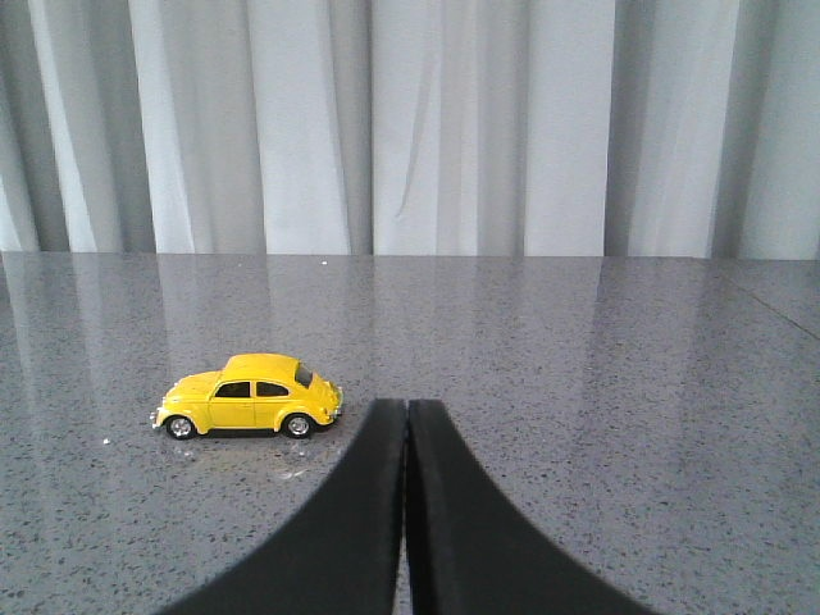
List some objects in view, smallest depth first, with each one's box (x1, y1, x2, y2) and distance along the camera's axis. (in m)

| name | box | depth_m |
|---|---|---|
| yellow toy car | [150, 354, 343, 439] | 0.367 |
| white curtain | [0, 0, 820, 259] | 0.707 |

